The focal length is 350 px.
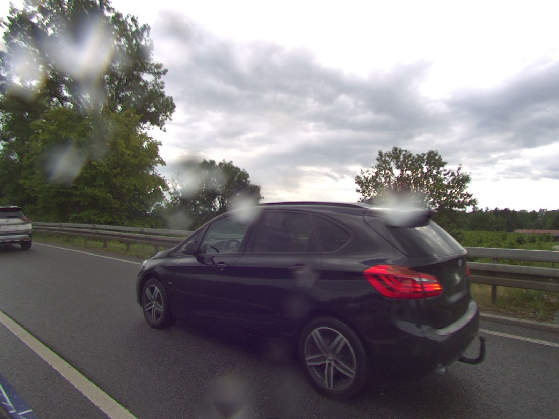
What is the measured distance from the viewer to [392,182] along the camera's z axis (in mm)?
27652

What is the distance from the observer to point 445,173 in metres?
27.9

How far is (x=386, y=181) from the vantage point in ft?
101

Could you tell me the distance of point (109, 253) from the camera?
12666mm

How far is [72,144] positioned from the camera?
2417cm

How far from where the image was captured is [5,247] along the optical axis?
11.4 m

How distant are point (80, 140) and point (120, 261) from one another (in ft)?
53.7

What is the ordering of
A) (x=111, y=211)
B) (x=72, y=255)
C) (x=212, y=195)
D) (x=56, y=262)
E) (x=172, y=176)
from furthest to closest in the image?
1. (x=172, y=176)
2. (x=212, y=195)
3. (x=111, y=211)
4. (x=72, y=255)
5. (x=56, y=262)

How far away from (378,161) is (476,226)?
90.9ft

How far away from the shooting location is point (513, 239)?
2.11 metres

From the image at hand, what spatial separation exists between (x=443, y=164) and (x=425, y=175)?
3.39m

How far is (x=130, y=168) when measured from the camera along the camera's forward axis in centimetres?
2324

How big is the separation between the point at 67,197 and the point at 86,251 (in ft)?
41.0

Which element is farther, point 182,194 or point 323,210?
point 182,194

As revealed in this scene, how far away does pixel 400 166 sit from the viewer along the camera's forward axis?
2929cm

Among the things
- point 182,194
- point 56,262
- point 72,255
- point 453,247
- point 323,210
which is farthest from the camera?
point 182,194

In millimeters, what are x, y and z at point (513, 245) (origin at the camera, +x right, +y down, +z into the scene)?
(1378, 208, 2076)

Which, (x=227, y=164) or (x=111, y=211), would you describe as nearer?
(x=111, y=211)

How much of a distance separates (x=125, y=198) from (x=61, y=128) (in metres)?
6.83

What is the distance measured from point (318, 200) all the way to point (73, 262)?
395 inches

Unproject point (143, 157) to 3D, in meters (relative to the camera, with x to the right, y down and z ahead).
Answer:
(-9.22, -3.46, 23.51)

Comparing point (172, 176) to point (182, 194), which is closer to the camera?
point (182, 194)

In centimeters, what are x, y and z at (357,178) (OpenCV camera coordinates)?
(621, -240, 2789)
